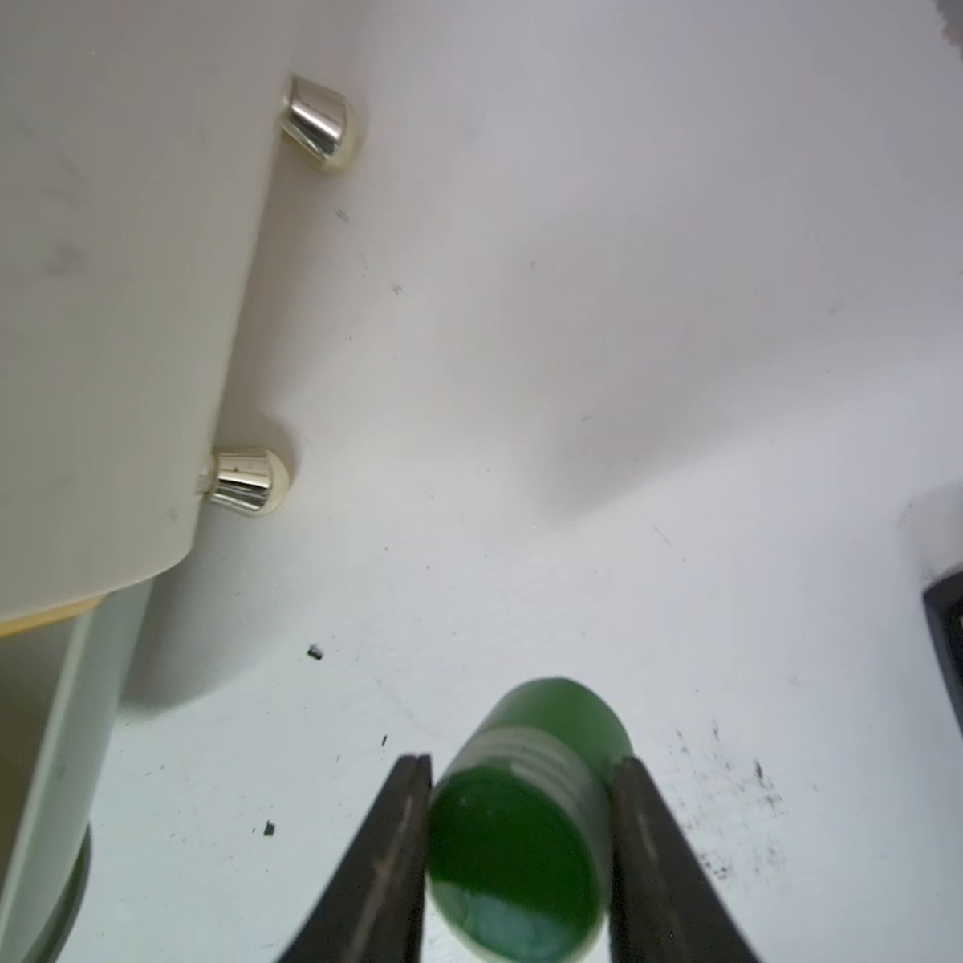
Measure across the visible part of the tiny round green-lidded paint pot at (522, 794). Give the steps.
Real size: about 2.6 cm
Opposite edges: (432, 804), (610, 831)
Size in pixels = sqrt((610 - 432)^2 + (831 - 804)^2) = 180 px
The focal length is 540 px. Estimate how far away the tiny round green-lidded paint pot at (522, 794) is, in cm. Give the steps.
Distance = focal length * real size / size in pixels = 540 * 2.6 / 180 = 7.8 cm
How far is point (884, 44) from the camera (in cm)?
16.9
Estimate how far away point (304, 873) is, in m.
0.211
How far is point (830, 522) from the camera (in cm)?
17.1
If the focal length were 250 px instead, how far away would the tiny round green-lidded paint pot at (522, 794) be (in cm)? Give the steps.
Distance = focal length * real size / size in pixels = 250 * 2.6 / 180 = 3.6 cm
